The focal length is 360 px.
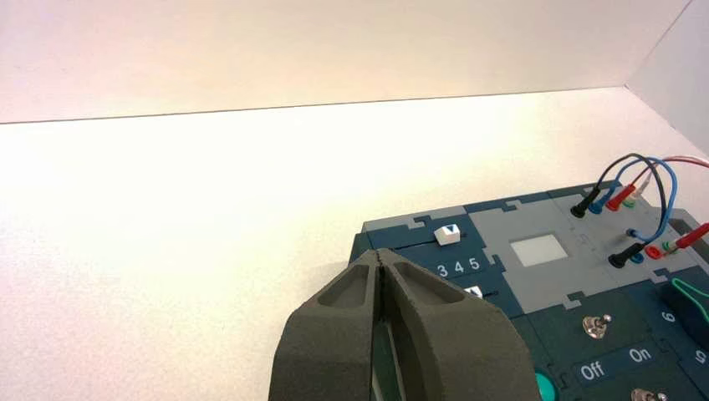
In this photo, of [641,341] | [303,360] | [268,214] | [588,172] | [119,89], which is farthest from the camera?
[588,172]

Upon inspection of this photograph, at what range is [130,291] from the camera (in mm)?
343

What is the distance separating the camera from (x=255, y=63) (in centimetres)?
47.4

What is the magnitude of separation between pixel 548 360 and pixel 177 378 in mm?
297

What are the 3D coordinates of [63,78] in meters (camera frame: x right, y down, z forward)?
(-0.344, -0.147, 0.426)

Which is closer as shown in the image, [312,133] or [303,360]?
[303,360]

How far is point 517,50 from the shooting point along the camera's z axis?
22.70 inches

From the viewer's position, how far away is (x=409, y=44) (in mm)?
515

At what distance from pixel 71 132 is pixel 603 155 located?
30.07 inches

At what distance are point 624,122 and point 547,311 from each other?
0.53 m

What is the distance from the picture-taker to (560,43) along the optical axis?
0.59m

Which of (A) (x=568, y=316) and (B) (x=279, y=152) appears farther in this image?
(B) (x=279, y=152)

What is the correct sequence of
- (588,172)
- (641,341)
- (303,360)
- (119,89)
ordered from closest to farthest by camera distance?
1. (303,360)
2. (641,341)
3. (119,89)
4. (588,172)

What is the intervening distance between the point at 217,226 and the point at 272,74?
0.23m

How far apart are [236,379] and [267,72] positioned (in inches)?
14.76

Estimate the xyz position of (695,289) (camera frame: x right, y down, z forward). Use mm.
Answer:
(282, 72, 297)

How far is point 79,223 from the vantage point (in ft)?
1.25

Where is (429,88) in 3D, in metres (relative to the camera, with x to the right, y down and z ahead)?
(0.123, -0.186, 0.588)

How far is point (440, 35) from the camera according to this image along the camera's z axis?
51.7cm

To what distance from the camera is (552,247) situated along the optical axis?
331mm

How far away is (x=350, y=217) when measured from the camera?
43.2cm

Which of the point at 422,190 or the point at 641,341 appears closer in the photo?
the point at 641,341

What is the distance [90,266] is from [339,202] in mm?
264
